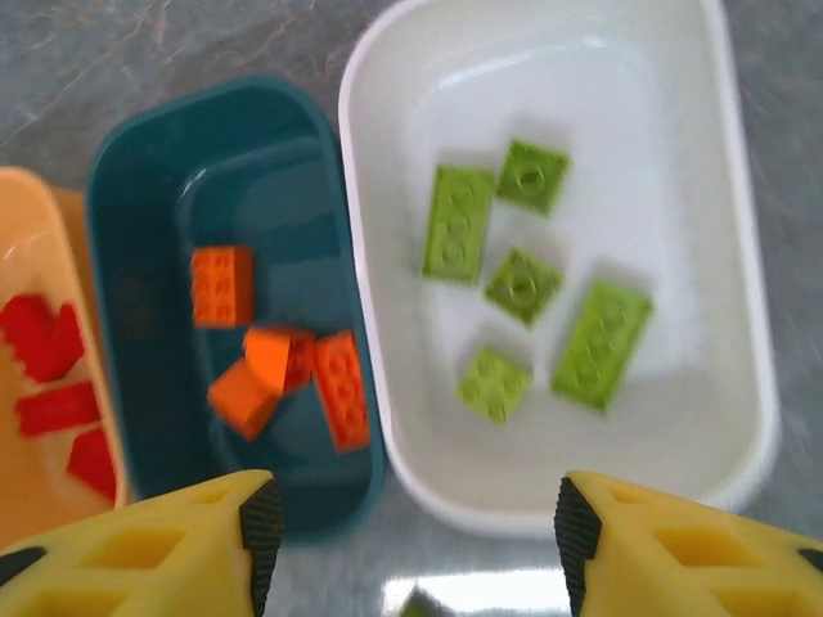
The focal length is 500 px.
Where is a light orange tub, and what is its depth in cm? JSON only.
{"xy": [32, 232], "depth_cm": 38.0}
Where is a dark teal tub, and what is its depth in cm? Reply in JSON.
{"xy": [219, 167], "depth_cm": 33.0}
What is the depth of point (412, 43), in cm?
23.8
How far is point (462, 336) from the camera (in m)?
0.288
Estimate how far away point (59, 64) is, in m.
0.380
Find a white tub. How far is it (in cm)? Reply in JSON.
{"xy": [643, 129], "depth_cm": 25.3}
